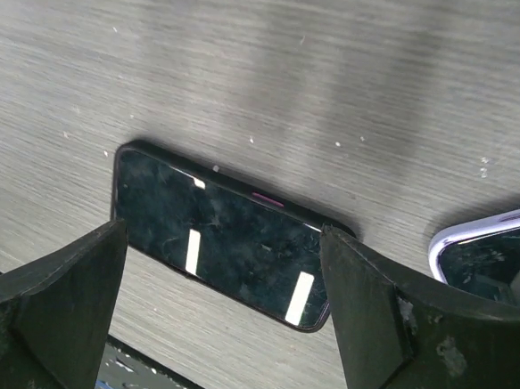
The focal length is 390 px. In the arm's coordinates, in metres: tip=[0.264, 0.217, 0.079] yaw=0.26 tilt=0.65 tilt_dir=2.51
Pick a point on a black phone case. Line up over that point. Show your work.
Black phone case: at (309, 217)
Spot straight below the gripper: (278, 175)
Gap right in the image ≈ 0.020 m
Gap up in the image ≈ -0.019 m
Image right, in the arm's axes = (cos(yaw), sin(yaw)) = (cos(0.26), sin(0.26)) = (0.966, 0.257)
Image up, in the arm's axes = (-sin(yaw), cos(yaw)) = (-0.257, 0.966)
Move = gap right × image right + gap up × image up = 0.020 × (0.966, 0.257) + (-0.019) × (-0.257, 0.966) = (0.024, -0.013) m
New position = tip + move = (0.264, 0.217) + (0.024, -0.013) = (0.288, 0.204) m
Length of the move = √(0.024² + (-0.013)²) = 0.027 m
Lined up before the move (within 0.02 m)? 0.027 ≥ 0.02, so no
